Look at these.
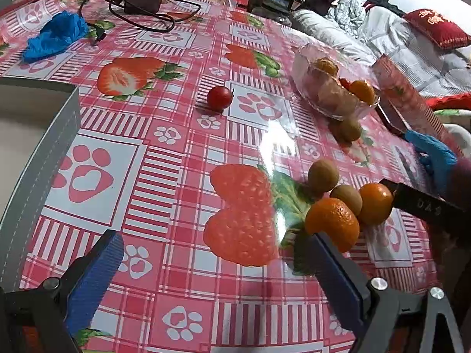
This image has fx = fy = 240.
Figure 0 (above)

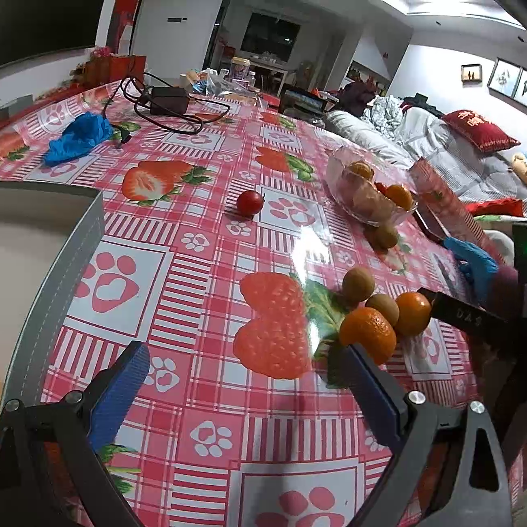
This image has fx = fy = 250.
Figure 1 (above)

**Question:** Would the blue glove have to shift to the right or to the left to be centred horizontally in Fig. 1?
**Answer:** Right

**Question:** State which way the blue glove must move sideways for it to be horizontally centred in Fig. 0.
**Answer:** Right

